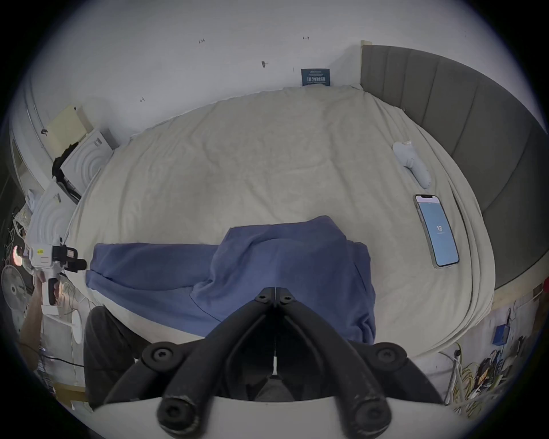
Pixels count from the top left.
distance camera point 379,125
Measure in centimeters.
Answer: It's 36.1 cm away.
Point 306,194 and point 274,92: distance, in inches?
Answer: Roughly 30.6 in in a straight line.
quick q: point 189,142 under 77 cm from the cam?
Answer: Yes
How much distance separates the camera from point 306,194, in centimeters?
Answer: I'd say 28.1 cm.
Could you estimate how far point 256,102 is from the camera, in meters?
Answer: Estimated at 0.617 m.
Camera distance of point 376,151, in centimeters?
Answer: I'd say 30.8 cm.
